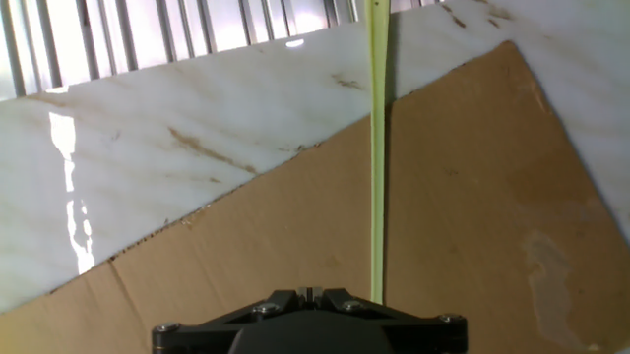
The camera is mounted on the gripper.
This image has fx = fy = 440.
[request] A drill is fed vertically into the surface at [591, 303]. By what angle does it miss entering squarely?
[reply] 1°
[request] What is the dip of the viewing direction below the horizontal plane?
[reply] 86°
